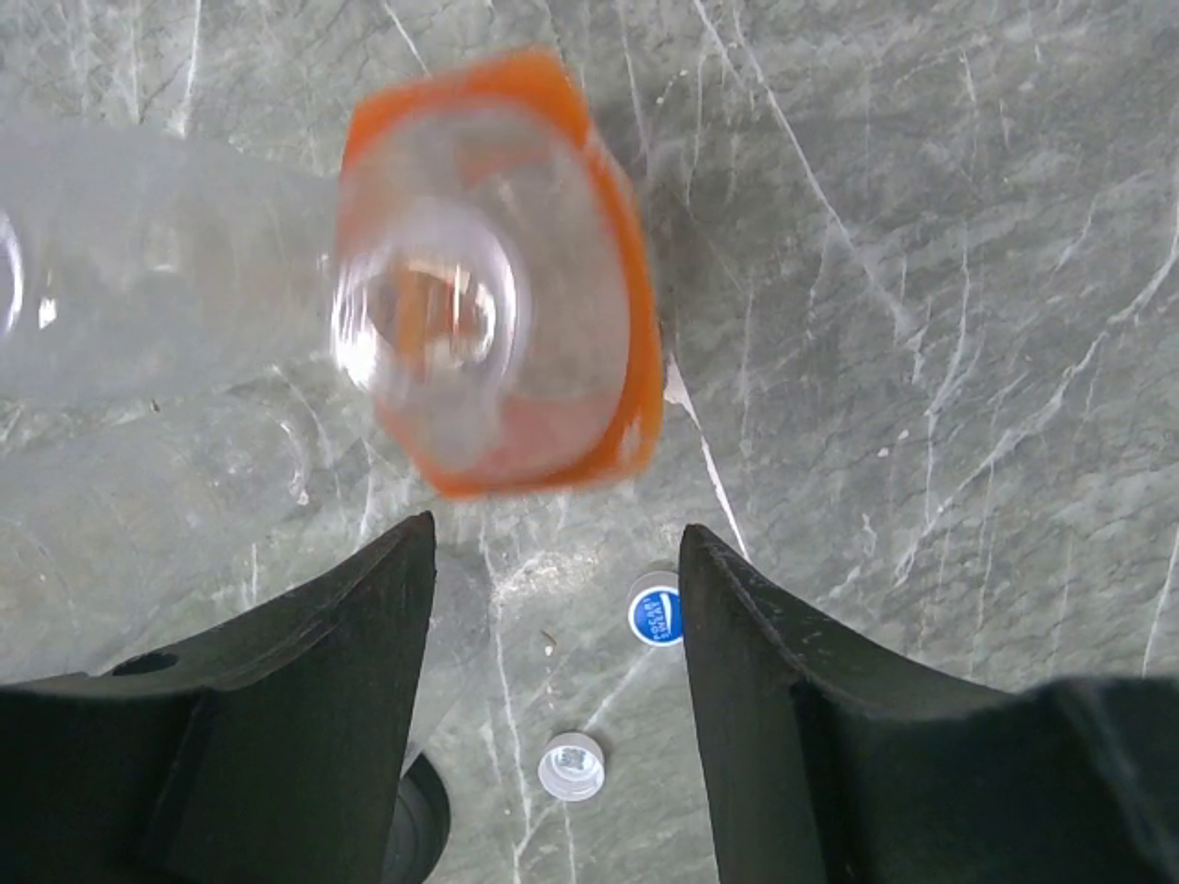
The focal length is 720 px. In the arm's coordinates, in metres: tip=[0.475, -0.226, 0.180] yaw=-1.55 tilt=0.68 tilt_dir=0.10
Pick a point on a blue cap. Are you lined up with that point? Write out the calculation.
Blue cap: at (653, 614)
Spot straight below the gripper: (599, 411)
Error right in the picture ≈ 0.025 m
Error up in the picture ≈ -0.087 m
Picture right, in the arm's axes = (cos(yaw), sin(yaw)) = (cos(-1.55), sin(-1.55)) = (0.021, -1.000)
Picture up, in the arm's axes = (-sin(yaw), cos(yaw)) = (1.000, 0.021)
Move = error right × picture right + error up × picture up = 0.025 × (0.021, -1.000) + (-0.087) × (1.000, 0.021) = (-0.086, -0.027) m
New position = tip + move = (0.475, -0.226) + (-0.086, -0.027) = (0.389, -0.253) m
Distance to move = √((-0.086)² + (-0.027)²) = 0.090 m
Lined up (within 0.02 m)? 0.090 ≥ 0.02, so no
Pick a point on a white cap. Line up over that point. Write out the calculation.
White cap: at (571, 765)
Spot straight below the gripper: (599, 411)
Error right in the picture ≈ -0.012 m
Error up in the picture ≈ -0.176 m
Picture right, in the arm's axes = (cos(yaw), sin(yaw)) = (cos(-1.55), sin(-1.55)) = (0.021, -1.000)
Picture up, in the arm's axes = (-sin(yaw), cos(yaw)) = (1.000, 0.021)
Move = error right × picture right + error up × picture up = -0.012 × (0.021, -1.000) + (-0.176) × (1.000, 0.021) = (-0.176, 0.008) m
New position = tip + move = (0.475, -0.226) + (-0.176, 0.008) = (0.299, -0.218) m
Distance to move = √((-0.176)² + 0.008²) = 0.176 m
Lined up before the move (within 0.02 m)? 0.176 ≥ 0.02, so no
